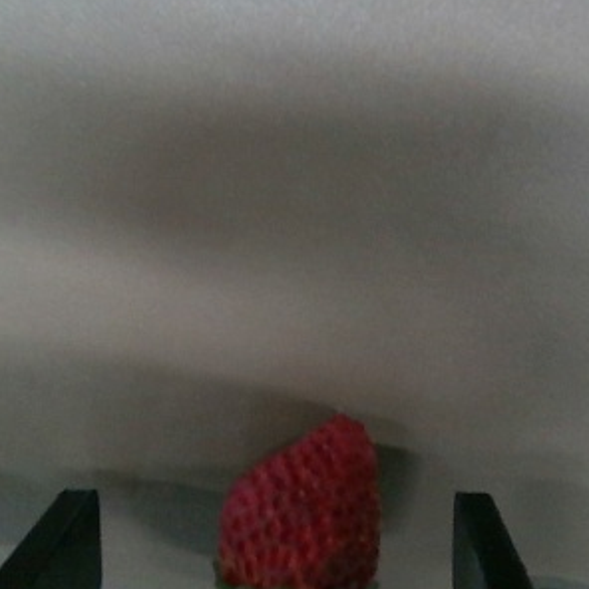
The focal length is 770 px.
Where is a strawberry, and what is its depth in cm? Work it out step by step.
Location: (299, 546)
Edges: (221, 525), (379, 525)
Size in the image = 379 − 221 = 158 px
True size ≈ 2.8 cm
Distance from the camera = focal length × true size ÷ size in the image = 770 × 2.8 ÷ 158 = 13.6 cm
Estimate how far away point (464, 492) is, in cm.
15.2
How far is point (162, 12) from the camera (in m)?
0.12
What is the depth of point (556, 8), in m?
0.13
